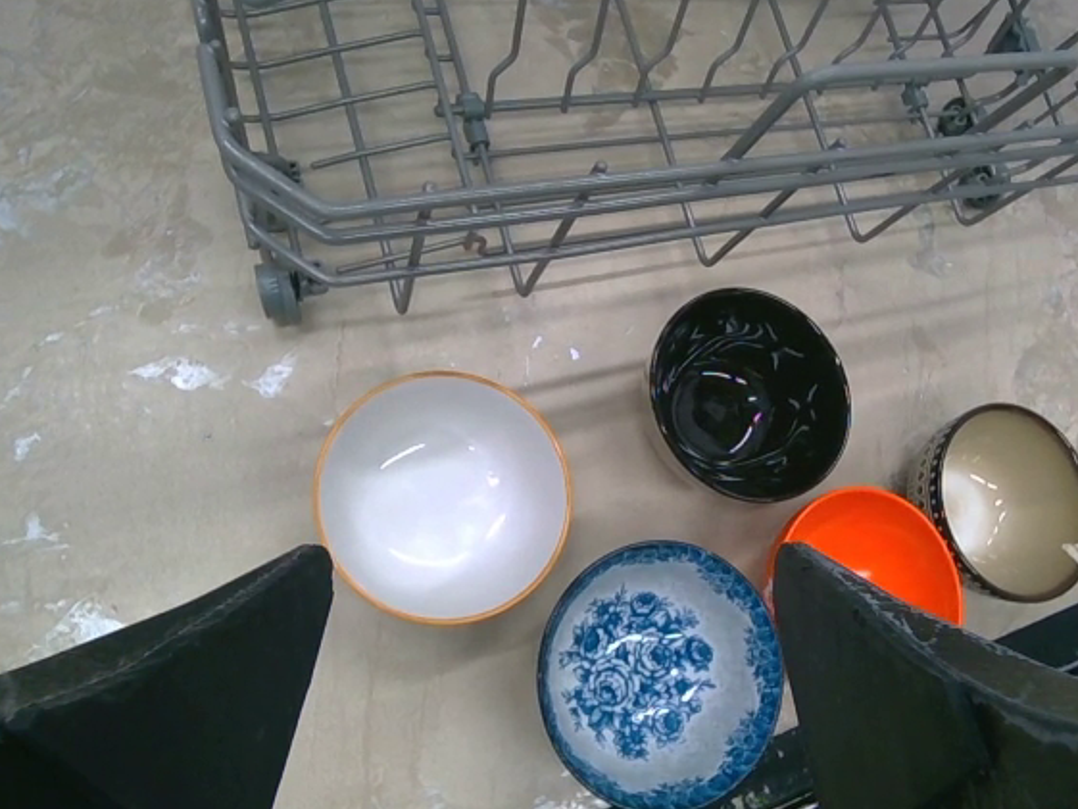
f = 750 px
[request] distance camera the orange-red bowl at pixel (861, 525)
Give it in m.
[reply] 0.406 m
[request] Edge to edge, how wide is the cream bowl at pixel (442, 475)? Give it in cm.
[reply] 11.1 cm
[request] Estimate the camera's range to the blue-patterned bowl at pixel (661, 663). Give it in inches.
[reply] 15.1 in
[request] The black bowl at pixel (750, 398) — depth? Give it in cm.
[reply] 42.5 cm
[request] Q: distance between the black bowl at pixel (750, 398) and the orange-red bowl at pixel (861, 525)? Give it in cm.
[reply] 9.2 cm
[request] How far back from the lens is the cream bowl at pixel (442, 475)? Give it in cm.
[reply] 36.5 cm
